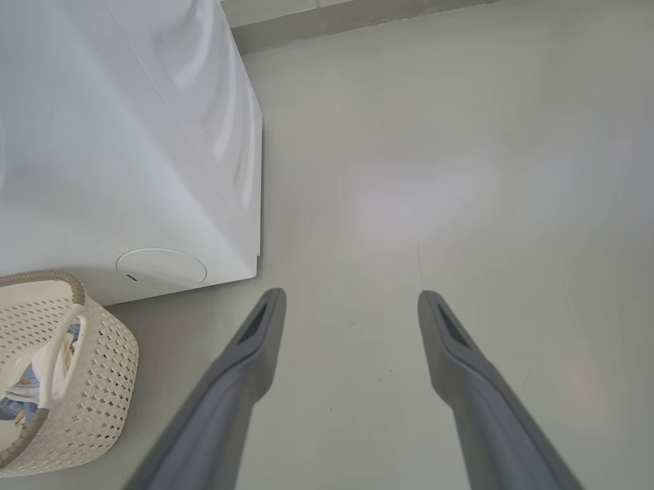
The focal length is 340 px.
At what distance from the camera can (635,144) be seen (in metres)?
0.486

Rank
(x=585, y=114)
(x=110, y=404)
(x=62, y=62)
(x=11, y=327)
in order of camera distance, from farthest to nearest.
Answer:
(x=585, y=114) > (x=11, y=327) > (x=110, y=404) > (x=62, y=62)

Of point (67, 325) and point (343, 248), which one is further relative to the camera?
point (343, 248)

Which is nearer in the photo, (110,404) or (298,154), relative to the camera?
(110,404)

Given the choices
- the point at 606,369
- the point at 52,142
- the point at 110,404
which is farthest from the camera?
the point at 110,404

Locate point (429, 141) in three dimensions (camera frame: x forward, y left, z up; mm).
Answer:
(584, -179, 181)

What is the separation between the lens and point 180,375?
17.05 inches

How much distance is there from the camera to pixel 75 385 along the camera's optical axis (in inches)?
13.18

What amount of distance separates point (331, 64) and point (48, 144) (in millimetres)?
685

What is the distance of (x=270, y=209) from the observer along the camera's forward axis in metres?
0.563

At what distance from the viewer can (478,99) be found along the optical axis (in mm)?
624

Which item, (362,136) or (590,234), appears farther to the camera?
(362,136)

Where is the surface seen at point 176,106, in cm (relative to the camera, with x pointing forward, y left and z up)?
(32.1, 14.3, 13.1)

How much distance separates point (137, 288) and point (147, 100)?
280 millimetres

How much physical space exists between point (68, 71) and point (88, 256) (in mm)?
239

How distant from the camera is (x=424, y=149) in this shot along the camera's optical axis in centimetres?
57.4

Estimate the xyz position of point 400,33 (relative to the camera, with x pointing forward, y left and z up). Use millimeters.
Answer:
(835, -186, 536)

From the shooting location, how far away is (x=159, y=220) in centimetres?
35.2

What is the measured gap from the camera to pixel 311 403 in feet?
1.243

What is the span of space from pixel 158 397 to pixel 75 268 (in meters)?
0.186

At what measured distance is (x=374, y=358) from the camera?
0.392 m

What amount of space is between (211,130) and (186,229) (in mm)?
125

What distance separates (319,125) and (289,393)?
49.8 centimetres
